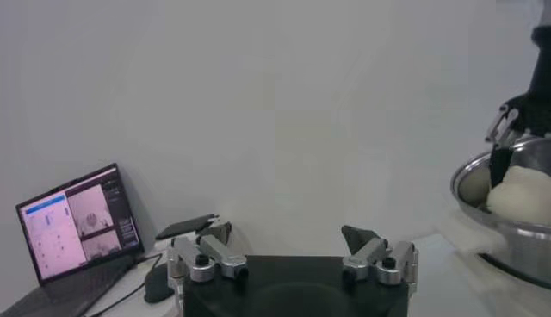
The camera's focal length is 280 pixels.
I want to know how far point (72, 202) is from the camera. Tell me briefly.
Close to 79.8 cm.
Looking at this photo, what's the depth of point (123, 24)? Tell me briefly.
It's 70.1 cm away.
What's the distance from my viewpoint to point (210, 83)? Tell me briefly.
69.3 cm.
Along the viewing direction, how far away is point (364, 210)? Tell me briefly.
Point (364, 210) sits about 69.6 cm away.
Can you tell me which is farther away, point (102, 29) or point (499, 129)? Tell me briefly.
Point (102, 29) sits farther back.
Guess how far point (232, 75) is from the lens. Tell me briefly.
Estimated at 68.1 cm.
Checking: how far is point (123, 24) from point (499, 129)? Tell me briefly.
Looks like 80.5 cm.
